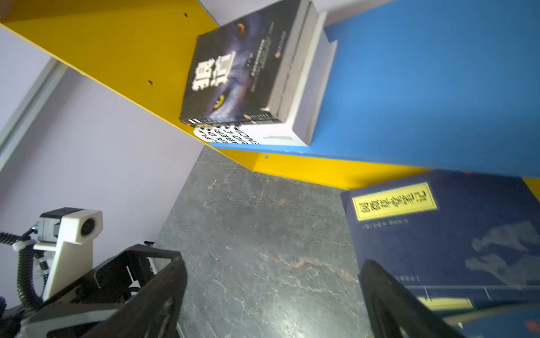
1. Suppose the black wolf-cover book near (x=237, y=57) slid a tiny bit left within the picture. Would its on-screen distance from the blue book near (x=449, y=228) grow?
yes
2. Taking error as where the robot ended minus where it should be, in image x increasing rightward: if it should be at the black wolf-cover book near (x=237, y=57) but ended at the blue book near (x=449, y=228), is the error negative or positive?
positive
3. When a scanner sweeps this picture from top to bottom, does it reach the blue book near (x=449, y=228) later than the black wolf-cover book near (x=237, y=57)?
yes
